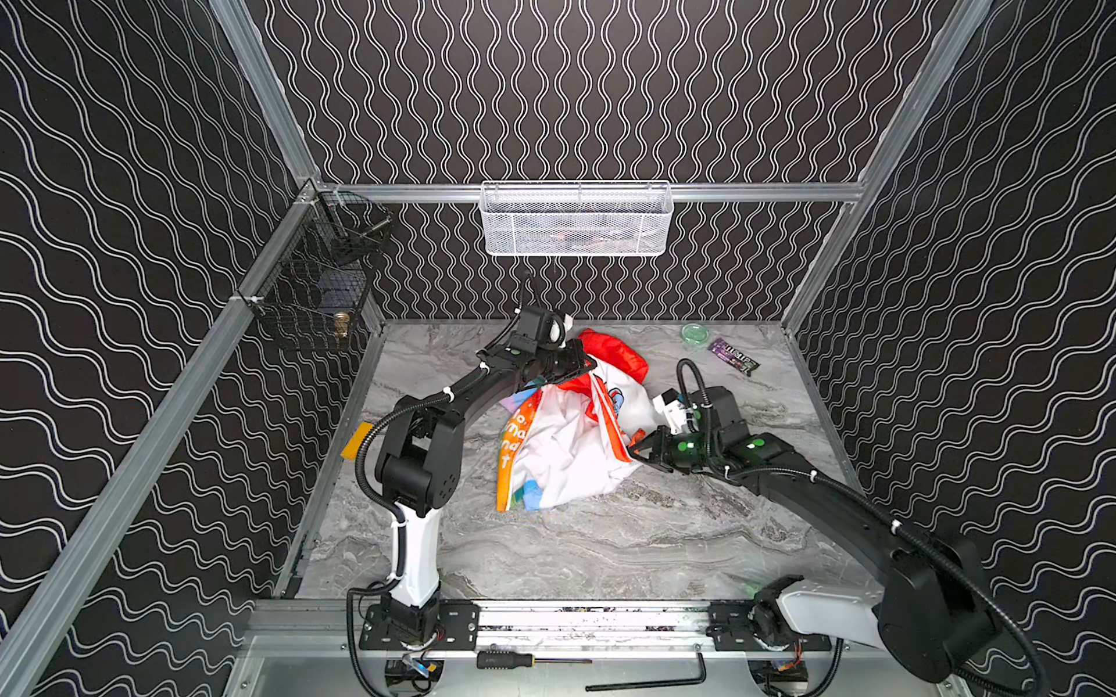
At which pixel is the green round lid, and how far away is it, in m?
(697, 337), 1.178 m
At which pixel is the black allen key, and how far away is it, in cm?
(701, 661), 71.9 cm
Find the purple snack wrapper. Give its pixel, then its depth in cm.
(719, 346), 115.0 cm
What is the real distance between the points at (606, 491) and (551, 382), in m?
0.256
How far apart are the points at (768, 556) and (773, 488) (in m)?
0.365
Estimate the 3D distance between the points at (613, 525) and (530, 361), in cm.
38.9
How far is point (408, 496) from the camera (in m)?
0.550
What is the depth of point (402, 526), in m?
0.564
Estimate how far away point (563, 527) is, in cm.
87.0
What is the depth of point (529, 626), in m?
0.769
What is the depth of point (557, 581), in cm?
80.9
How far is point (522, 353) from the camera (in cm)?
73.4
